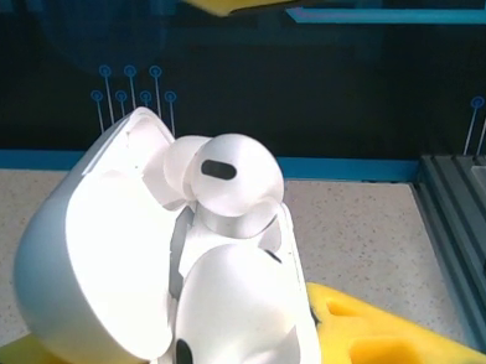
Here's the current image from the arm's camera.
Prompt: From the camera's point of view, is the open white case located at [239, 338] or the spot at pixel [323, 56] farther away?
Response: spot at pixel [323, 56]

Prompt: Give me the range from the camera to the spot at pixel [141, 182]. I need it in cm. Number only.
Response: 7.4

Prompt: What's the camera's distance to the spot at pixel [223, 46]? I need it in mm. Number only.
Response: 637

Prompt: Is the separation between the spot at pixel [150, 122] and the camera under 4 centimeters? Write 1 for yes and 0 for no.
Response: 0

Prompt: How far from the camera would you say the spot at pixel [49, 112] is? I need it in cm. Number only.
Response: 71.4

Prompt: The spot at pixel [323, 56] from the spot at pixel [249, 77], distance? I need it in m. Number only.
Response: 0.103

